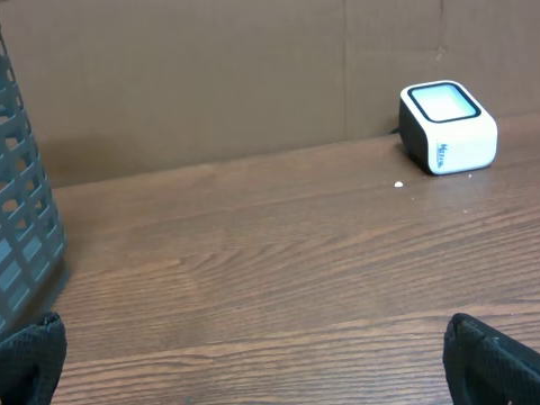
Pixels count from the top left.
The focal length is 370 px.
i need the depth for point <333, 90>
around 590 mm
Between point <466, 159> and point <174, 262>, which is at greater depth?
point <466, 159>
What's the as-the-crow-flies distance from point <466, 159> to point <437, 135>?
around 53 mm
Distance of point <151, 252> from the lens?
around 419 mm
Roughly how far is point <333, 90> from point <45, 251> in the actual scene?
around 463 mm
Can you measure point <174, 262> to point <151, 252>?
around 40 mm
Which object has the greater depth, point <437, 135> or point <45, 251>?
point <437, 135>
